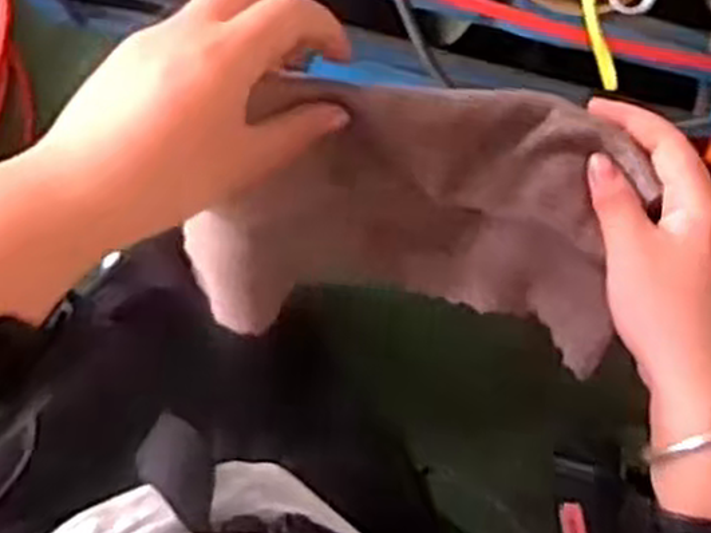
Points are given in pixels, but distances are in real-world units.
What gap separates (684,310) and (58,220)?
0.241m

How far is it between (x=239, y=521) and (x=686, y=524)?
0.648ft

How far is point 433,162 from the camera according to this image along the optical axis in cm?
46.1

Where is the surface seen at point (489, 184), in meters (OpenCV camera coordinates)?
(0.061, -0.038, 0.467)

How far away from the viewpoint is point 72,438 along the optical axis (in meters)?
0.872

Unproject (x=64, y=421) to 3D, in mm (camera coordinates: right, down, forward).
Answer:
(-232, 123, 867)

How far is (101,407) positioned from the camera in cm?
88.6

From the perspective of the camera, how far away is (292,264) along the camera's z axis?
0.485 meters

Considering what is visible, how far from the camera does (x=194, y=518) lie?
18.82 inches

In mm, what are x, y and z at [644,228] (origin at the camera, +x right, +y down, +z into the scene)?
(122, -16, 429)

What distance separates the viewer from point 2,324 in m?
0.369

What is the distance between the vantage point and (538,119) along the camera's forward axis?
46.0cm

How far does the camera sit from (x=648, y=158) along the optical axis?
444 millimetres

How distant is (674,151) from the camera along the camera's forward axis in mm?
439
